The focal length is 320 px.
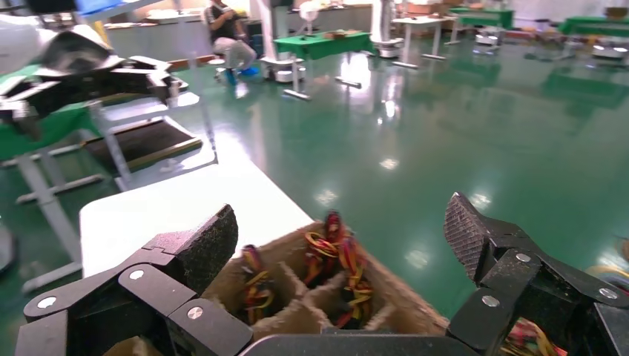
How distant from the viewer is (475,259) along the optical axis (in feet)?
0.380

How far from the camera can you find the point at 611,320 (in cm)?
7.6

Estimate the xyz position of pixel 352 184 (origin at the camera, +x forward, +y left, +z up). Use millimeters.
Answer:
(2375, -263, -20)

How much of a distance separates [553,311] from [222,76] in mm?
5085

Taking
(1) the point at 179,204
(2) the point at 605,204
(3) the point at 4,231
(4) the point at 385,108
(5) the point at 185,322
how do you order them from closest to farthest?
(5) the point at 185,322 → (1) the point at 179,204 → (3) the point at 4,231 → (2) the point at 605,204 → (4) the point at 385,108

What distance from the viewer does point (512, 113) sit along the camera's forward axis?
333.1 centimetres

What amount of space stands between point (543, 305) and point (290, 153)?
2.742 m

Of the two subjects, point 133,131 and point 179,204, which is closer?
point 179,204

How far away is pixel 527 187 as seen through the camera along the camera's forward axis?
2.279m

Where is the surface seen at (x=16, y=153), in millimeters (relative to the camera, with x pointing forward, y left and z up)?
(1257, 1177, 112)

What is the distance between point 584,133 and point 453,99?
1.302m

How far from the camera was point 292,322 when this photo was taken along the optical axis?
0.417 meters

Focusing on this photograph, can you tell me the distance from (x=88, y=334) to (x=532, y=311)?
0.403 ft

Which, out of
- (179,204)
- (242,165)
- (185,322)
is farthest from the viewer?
(242,165)

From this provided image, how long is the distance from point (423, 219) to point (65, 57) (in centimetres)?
195.3

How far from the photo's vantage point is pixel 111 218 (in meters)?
1.010

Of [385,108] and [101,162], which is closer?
[101,162]

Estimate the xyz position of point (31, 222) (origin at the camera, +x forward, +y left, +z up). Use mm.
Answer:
(2047, 1823, -259)

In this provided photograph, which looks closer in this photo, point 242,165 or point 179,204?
point 179,204

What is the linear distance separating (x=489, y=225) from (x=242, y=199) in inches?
39.25

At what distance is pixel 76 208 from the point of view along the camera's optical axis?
2178 millimetres

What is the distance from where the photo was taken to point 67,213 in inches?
84.32

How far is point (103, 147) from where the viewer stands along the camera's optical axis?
1.841 m
